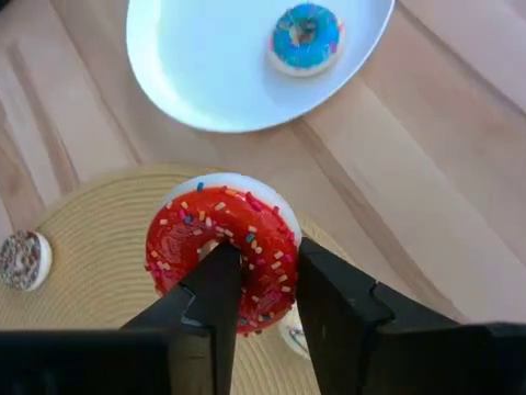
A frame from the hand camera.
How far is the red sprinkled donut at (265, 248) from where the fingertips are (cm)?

1.7 centimetres.

